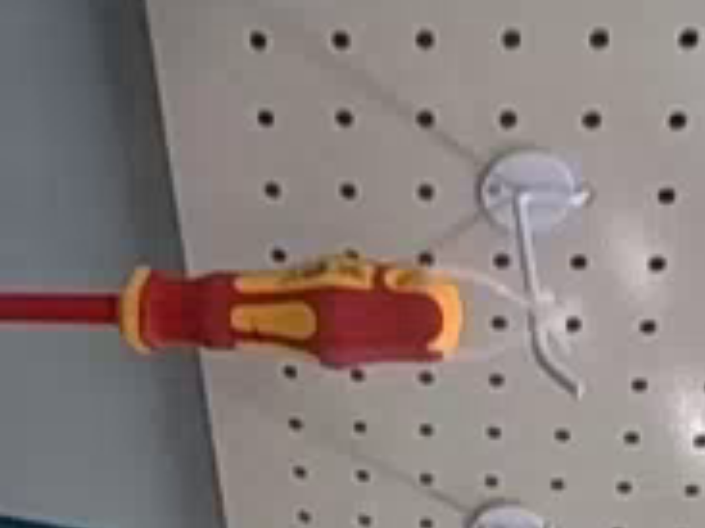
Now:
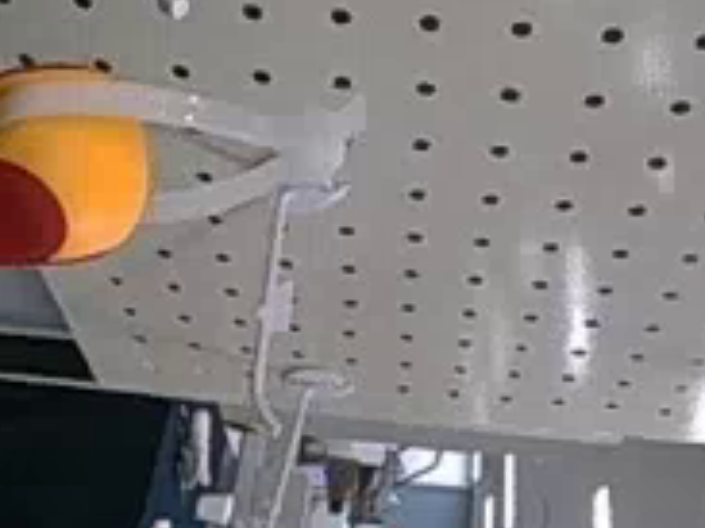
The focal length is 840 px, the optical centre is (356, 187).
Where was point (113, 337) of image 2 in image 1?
out of view
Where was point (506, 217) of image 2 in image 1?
out of view
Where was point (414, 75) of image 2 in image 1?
[623, 427]
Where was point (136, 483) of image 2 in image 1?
out of view
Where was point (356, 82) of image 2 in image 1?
[574, 435]
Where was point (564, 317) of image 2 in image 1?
out of view
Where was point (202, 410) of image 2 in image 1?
out of view
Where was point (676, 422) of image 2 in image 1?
out of view
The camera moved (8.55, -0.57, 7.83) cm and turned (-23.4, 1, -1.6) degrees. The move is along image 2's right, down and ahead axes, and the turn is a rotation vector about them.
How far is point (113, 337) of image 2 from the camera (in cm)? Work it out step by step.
Match in image 1: out of view, so can't triangulate
Depth by eye ≈ 46.1 cm
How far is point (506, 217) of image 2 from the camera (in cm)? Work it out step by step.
Match in image 1: out of view, so can't triangulate
Depth by eye ≈ 34.0 cm
